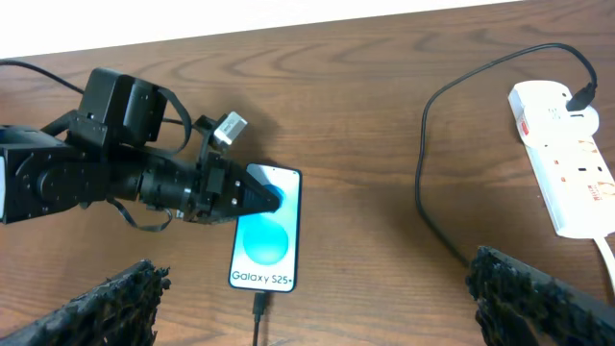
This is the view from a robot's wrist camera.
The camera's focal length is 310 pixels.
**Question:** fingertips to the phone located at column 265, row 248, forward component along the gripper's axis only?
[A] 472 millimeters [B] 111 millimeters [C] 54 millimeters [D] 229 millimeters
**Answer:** D

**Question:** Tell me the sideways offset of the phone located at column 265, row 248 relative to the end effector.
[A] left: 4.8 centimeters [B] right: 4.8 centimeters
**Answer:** A

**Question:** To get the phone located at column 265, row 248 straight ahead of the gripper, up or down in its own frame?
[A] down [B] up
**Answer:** A

